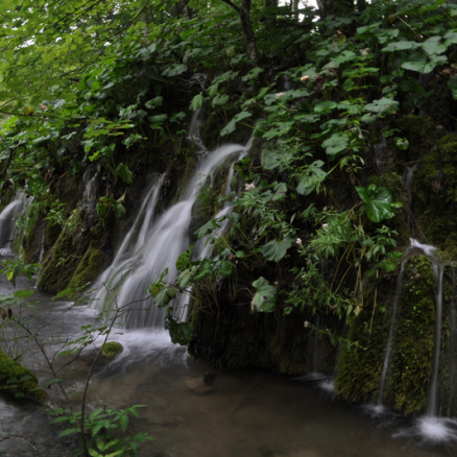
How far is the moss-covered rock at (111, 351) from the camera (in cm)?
460.9
